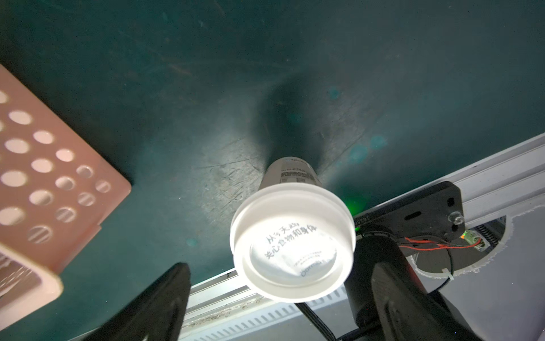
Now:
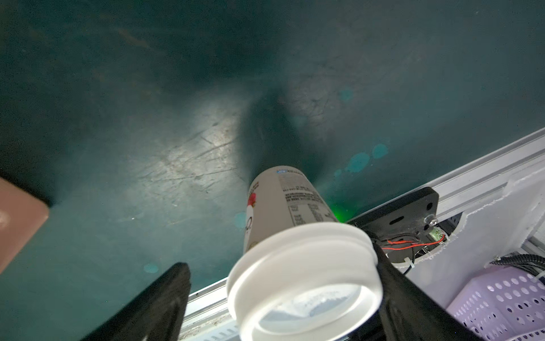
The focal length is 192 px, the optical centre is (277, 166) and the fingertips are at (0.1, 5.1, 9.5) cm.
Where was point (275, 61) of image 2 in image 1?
[271, 73]
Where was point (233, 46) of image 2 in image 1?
[240, 67]
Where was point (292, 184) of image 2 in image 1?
[290, 167]
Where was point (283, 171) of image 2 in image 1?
[287, 159]
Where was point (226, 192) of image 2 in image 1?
[244, 179]
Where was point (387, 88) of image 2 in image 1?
[373, 84]
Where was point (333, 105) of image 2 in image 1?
[324, 103]
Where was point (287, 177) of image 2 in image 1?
[288, 162]
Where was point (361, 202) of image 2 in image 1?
[370, 194]
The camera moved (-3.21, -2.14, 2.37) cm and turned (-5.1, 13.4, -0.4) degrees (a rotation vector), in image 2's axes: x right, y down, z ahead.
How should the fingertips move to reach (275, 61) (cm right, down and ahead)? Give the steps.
Match in image 1: (271, 73)
Lens distortion: small
Without the rotation = (271, 73) rotated by (5.1, -13.4, 0.4) degrees = (224, 47)
Parallax in x = 224 − 275 = -51 px
Pixels from centre = 224 − 277 = -53 px
Depth = (focal length × move right − pixels from centre × move ahead) / parallax = (192 × (-3.21) − (-53) × 2.37) / (-51) = (-616.32 − (-125.61)) / (-51) = -490.71 / (-51) = 9.6 cm
Right of the camera ≈ -0.1 cm
Down from the camera ≈ -4.9 cm
Offset = (right, down, depth) − fingertips = (-0.1, -4.9, 9.6) − (0.1, 5.1, 9.5) = (-0.2, -10.0, 0.1) cm
Is that point where the fingertips would close? no
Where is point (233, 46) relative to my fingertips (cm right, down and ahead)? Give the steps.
Match in image 1: (240, 67)
Lens distortion: small
Without the rotation = (240, 67) rotated by (5.1, -13.4, 0.4) degrees = (188, 35)
Parallax in x = 188 − 233 = -45 px
Pixels from centre = 188 − 277 = -89 px
Depth = (focal length × move right − pixels from centre × move ahead) / parallax = (192 × (-3.21) − (-89) × 2.37) / (-45) = (-616.32 − (-210.93)) / (-45) = -405.39 / (-45) = 9.0 cm
Right of the camera ≈ -2.1 cm
Down from the camera ≈ -5.2 cm
Offset = (right, down, depth) − fingertips = (-2.1, -5.2, 9.0) − (0.1, 5.1, 9.5) = (-2.2, -10.3, -0.5) cm
Is that point where the fingertips would close? no
